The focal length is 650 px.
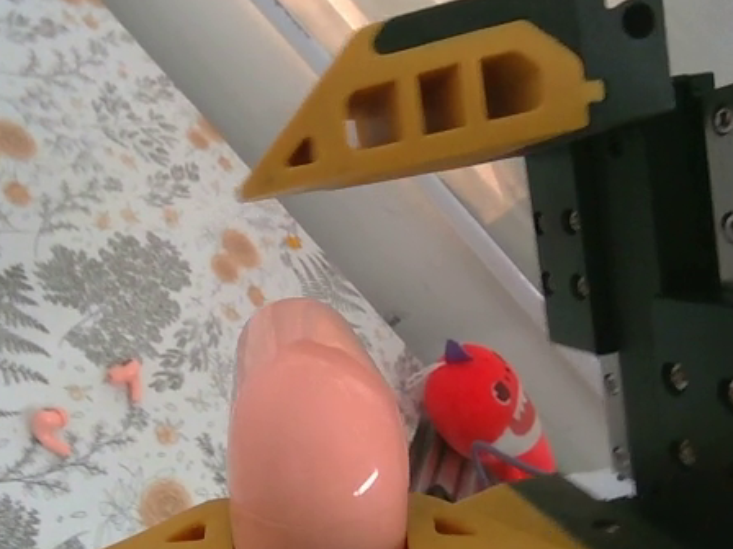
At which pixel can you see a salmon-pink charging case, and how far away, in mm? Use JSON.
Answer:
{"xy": [316, 443], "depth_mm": 67}

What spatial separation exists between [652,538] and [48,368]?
1.169ft

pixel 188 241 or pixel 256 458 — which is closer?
pixel 256 458

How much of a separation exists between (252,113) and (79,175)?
32.4cm

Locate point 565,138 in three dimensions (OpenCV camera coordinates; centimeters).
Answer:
(3.6, -2.5, 12.1)

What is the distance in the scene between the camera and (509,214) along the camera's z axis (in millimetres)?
773

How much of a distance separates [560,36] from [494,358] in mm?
578

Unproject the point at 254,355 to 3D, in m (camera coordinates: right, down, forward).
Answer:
(-0.014, 0.010, 0.079)

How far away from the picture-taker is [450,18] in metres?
0.113

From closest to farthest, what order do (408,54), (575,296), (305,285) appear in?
1. (408,54)
2. (575,296)
3. (305,285)

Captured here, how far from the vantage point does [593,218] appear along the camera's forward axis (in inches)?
6.08

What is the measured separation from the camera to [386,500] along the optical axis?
70 mm

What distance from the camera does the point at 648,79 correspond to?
0.114m

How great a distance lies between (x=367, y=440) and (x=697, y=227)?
10.1cm

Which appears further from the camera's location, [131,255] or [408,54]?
[131,255]

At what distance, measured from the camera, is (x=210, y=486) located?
0.424 m

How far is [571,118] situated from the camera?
0.112 meters

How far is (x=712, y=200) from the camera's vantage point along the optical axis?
13.3cm
